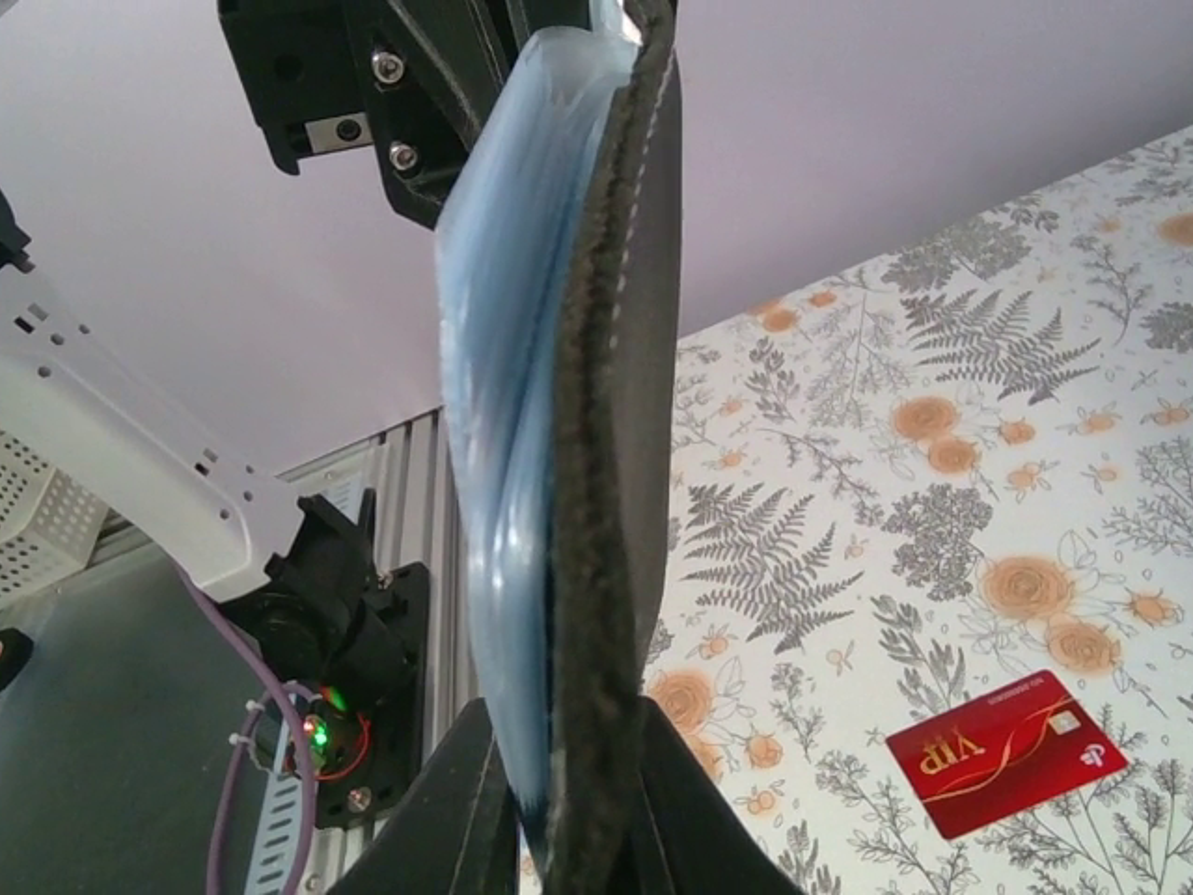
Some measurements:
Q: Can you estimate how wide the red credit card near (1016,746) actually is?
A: 5.2 centimeters.
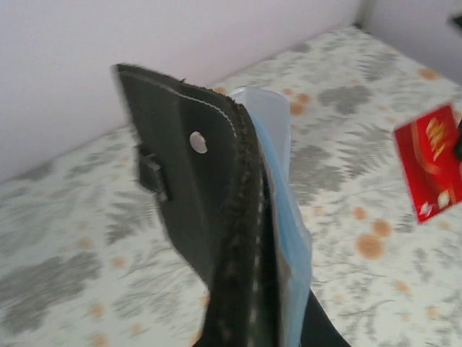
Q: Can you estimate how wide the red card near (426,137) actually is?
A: 4.2 centimeters.
